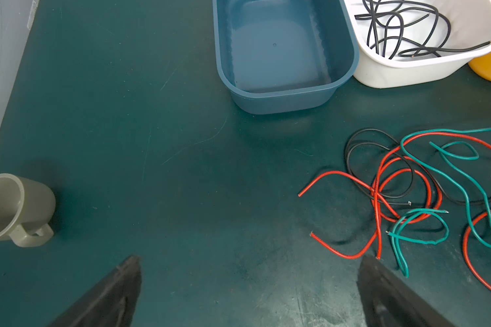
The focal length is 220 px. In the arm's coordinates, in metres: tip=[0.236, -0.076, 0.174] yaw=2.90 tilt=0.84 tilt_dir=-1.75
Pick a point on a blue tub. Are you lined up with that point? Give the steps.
Blue tub: pixel (285, 41)
Spot straight below the gripper: (255, 251)
Offset right in the image: about 0.053 m
Offset up in the image: about 0.274 m
Image right, in the arm's axes = (cos(yaw), sin(yaw)) = (cos(2.90), sin(2.90)) = (-0.971, 0.239)
Image up, in the arm's axes = (-sin(yaw), cos(yaw)) = (-0.239, -0.971)
Move = offset right * image right + offset up * image up = 0.053 * (-0.971, 0.239) + 0.274 * (-0.239, -0.971) = (-0.117, -0.253) m
New position = tip + move = (0.236, -0.076) + (-0.117, -0.253) = (0.119, -0.329) m
Length of the move = sqrt((-0.117)^2 + (-0.253)^2) = 0.279 m
Lined up (within 0.02 m)? 0.279 >= 0.02, so no
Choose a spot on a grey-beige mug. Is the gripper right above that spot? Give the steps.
Grey-beige mug: pixel (9, 207)
Spot straight below the gripper: (255, 251)
Offset right in the image: about -0.297 m
Offset up in the image: about 0.047 m
Image right, in the arm's axes = (cos(yaw), sin(yaw)) = (cos(2.90), sin(2.90)) = (-0.971, 0.239)
Image up, in the arm's axes = (-sin(yaw), cos(yaw)) = (-0.239, -0.971)
Move = offset right * image right + offset up * image up = -0.297 * (-0.971, 0.239) + 0.047 * (-0.239, -0.971) = (0.277, -0.117) m
New position = tip + move = (0.236, -0.076) + (0.277, -0.117) = (0.513, -0.193) m
Length of the move = sqrt(0.277^2 + (-0.117)^2) = 0.301 m
Lined up (within 0.02 m)? 0.301 >= 0.02, so no
